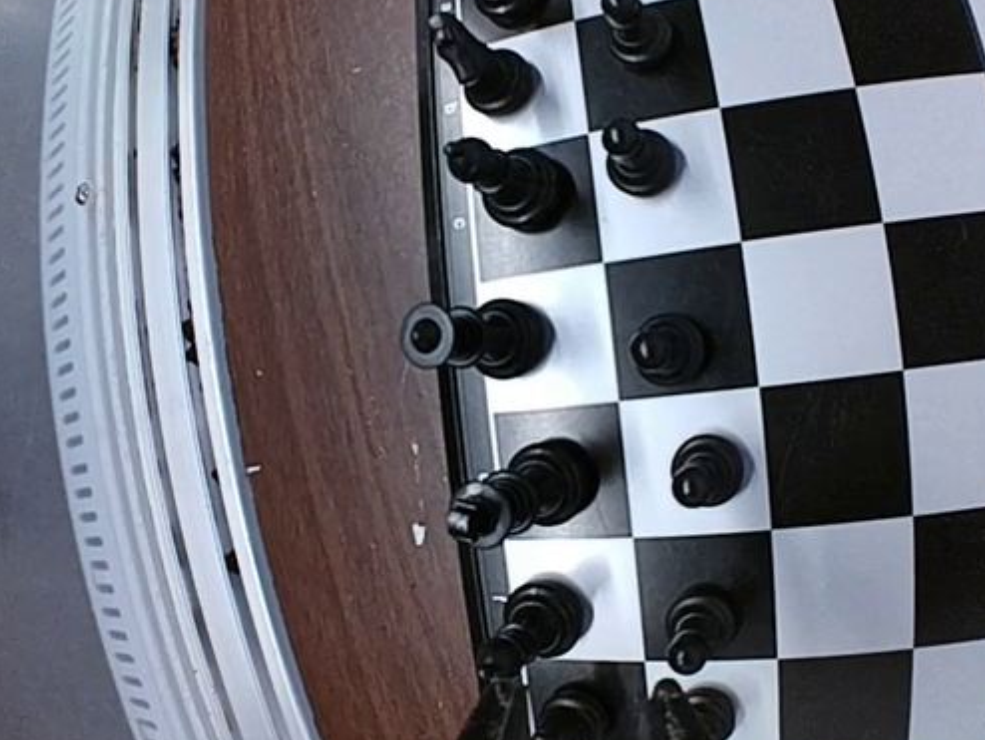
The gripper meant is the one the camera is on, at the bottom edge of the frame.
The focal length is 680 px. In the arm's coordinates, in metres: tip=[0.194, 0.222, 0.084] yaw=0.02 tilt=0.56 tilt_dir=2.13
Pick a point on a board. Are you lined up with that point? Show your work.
Board: at (928, 92)
Going straight down, the gripper lands at: (660, 596)
Offset right in the picture: about 0.066 m
Offset up in the picture: about 0.111 m
Picture right, in the arm's axes = (cos(yaw), sin(yaw)) = (cos(0.02), sin(0.02)) = (1.000, 0.020)
Picture up, in the arm's axes = (-sin(yaw), cos(yaw)) = (-0.020, 1.000)
Move = offset right * picture right + offset up * picture up = 0.066 * (1.000, 0.020) + 0.111 * (-0.020, 1.000) = (0.064, 0.112) m
Goal = tip + move = (0.194, 0.222) + (0.064, 0.112) = (0.258, 0.334) m
Length of the move = sqrt(0.064^2 + 0.112^2) = 0.129 m
Lined up (within 0.02 m)? 0.129 >= 0.02, so no
